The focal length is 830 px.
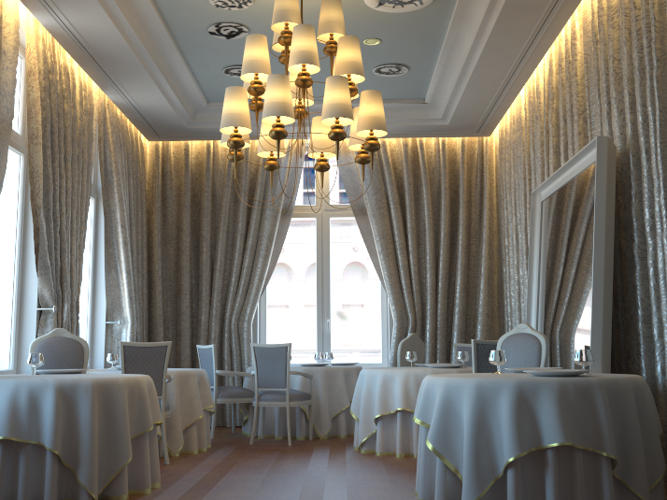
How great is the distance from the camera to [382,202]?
38.6ft

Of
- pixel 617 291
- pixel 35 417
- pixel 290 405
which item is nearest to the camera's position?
pixel 35 417

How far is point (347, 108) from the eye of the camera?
637cm

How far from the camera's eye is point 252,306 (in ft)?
37.7

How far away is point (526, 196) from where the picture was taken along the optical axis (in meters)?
10.2

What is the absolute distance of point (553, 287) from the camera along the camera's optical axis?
25.4ft

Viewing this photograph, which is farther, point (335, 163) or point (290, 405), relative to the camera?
point (335, 163)

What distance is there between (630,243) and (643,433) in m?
1.78

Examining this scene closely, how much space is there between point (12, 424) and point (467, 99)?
22.1 feet

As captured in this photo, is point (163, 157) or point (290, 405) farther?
point (163, 157)

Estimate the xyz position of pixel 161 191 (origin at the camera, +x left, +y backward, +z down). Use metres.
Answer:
(2.49, -11.90, -0.85)

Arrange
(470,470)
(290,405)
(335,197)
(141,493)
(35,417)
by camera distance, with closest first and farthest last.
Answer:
(470,470)
(35,417)
(141,493)
(290,405)
(335,197)

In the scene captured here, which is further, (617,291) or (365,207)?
(365,207)

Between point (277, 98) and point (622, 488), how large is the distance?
3598mm

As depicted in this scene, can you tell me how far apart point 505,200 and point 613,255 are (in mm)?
5055

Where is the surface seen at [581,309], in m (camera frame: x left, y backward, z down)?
(-2.01, -6.78, 0.48)

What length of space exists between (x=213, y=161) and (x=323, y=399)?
4139mm

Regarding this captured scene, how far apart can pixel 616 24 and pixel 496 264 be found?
216 inches

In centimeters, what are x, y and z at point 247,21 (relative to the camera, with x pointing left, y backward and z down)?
(87, -830, -232)

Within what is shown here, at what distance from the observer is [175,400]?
826cm

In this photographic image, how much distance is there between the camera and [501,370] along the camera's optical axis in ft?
22.9

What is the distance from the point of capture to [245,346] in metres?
11.4

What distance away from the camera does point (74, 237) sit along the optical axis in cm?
856
